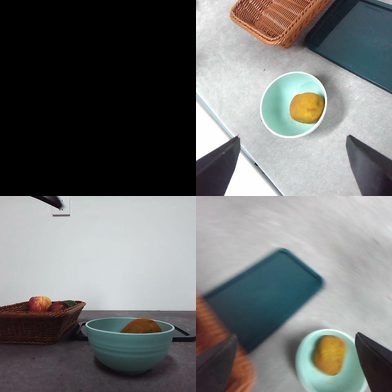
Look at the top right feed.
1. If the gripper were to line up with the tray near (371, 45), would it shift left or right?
right
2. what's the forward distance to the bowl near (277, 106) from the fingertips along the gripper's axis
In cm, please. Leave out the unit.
22.1
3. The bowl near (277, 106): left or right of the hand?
left
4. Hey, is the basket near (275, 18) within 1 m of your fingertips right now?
Yes
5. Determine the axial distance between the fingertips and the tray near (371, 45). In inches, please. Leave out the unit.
10.5
